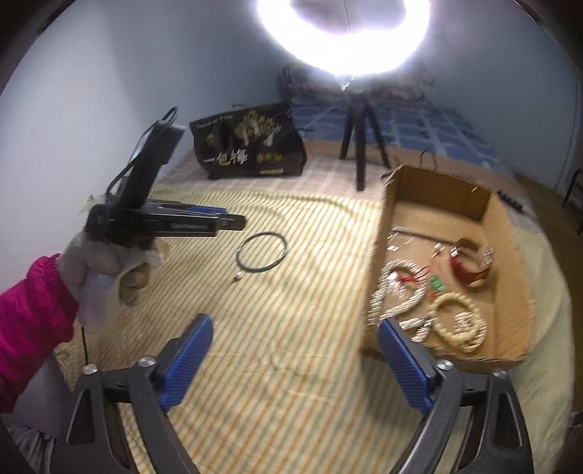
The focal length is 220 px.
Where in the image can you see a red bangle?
(470,266)

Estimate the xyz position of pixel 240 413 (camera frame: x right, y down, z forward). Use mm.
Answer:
(-49, 148, 165)

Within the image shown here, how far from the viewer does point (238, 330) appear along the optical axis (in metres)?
0.226

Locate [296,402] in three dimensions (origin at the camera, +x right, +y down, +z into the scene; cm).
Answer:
(0.2, 13.3, 16.9)

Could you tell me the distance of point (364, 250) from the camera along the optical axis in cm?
27.2

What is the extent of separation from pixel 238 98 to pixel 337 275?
0.867 m

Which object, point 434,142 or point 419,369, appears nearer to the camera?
point 419,369

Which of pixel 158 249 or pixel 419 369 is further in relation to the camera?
pixel 158 249

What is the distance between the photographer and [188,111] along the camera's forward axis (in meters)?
0.563

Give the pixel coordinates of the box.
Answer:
(379, 255)

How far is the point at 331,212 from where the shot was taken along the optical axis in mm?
327

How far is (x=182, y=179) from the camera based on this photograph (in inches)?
20.38

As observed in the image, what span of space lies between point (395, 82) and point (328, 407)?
3.843 feet

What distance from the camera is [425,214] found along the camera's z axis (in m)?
0.290

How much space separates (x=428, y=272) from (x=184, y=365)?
25.5 cm

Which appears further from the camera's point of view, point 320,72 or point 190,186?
point 320,72

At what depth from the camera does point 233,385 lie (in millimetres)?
185

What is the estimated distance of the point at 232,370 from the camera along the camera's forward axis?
196mm

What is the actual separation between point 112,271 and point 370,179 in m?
0.420
